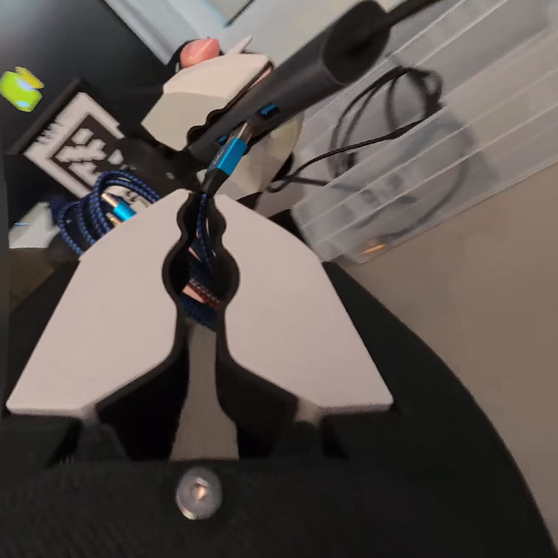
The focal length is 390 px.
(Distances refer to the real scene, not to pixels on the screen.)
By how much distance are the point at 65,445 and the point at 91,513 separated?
0.014 meters

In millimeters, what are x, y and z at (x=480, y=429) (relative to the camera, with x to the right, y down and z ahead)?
(29, 22, 73)

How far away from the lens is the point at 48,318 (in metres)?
0.075

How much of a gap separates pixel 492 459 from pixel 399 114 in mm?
491

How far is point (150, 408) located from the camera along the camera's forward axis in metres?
0.072

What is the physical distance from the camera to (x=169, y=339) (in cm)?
7.6

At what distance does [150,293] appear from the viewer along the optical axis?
0.275ft

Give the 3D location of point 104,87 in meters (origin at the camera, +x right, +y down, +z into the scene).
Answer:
(-0.669, -0.728, 1.309)

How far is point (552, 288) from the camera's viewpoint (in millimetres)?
291

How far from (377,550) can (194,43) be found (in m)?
0.202

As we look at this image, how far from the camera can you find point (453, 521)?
59mm

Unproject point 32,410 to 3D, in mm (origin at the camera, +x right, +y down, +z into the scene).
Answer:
(-40, 21, 61)

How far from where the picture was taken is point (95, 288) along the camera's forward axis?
8.3 cm

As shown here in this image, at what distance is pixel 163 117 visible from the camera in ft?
0.612

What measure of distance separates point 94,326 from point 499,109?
31.5cm

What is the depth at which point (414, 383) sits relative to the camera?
0.077 metres
